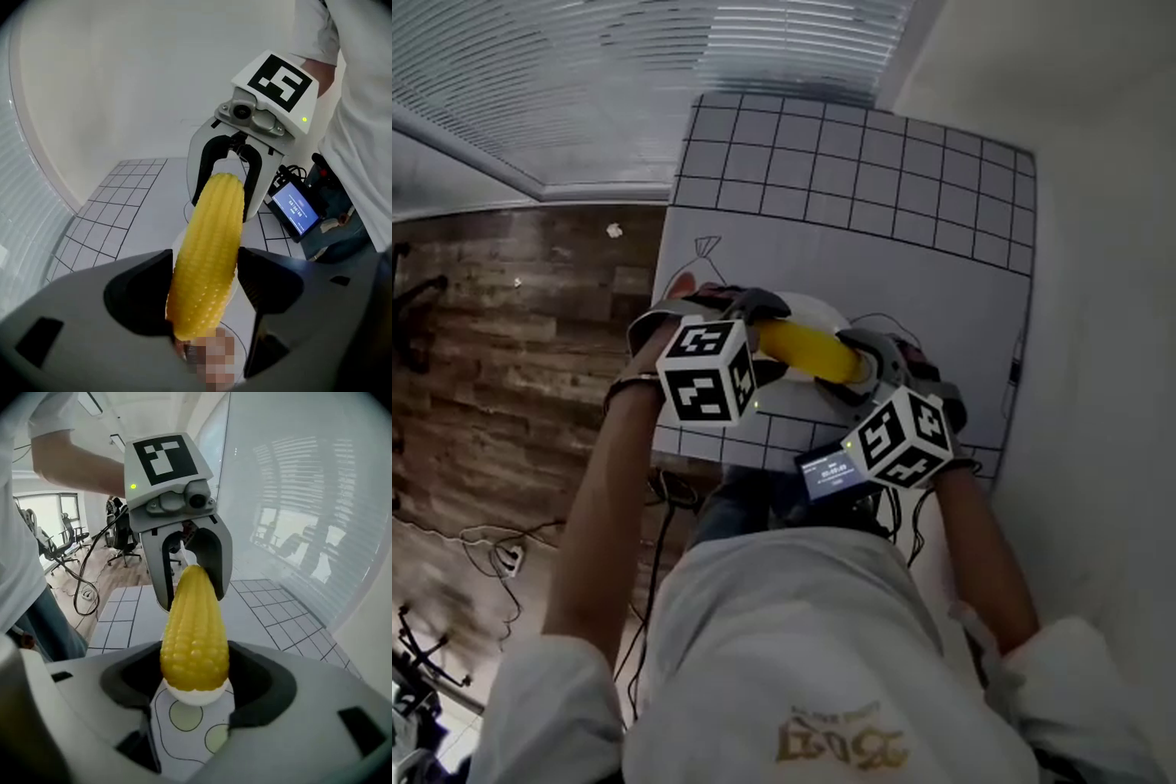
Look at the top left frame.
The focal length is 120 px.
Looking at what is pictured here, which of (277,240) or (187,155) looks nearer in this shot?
(277,240)

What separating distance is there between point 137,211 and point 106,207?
0.354 feet

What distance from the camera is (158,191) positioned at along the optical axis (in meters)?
0.327

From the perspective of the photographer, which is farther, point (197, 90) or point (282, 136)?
point (197, 90)

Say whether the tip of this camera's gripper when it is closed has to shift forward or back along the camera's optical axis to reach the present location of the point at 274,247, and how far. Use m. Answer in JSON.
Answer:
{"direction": "forward", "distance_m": 0.089}

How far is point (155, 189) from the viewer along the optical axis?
0.338 m

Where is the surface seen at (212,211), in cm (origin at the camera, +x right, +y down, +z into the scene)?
(1.3, 1.3, 9.2)

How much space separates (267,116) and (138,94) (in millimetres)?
425

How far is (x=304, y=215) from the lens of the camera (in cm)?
19.5

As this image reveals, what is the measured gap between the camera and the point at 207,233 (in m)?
0.081

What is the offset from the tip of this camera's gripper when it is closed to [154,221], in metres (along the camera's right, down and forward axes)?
(-0.112, 0.006, 0.150)

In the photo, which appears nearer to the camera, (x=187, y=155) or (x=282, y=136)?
(x=282, y=136)

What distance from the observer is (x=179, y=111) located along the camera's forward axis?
0.336 m

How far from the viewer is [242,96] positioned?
85mm

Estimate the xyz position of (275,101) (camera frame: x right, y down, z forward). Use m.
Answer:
(0.073, -0.089, 0.076)

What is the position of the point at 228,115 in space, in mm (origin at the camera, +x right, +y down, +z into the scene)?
(34, -87, 106)

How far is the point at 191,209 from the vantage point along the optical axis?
278 millimetres

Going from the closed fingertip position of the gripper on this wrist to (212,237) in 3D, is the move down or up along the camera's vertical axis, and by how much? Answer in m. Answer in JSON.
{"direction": "up", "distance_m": 0.022}

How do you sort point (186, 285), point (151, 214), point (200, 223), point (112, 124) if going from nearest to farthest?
point (186, 285)
point (200, 223)
point (151, 214)
point (112, 124)

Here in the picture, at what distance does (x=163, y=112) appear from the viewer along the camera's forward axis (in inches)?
13.43

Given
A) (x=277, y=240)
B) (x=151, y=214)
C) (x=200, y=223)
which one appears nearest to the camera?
(x=200, y=223)

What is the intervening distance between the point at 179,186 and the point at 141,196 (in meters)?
0.113

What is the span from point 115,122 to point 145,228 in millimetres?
428

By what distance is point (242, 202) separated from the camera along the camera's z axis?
0.101 meters

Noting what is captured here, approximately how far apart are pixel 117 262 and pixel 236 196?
9.9cm

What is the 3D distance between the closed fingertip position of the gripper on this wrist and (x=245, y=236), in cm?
14.9

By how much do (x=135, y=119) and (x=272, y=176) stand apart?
47.3 cm
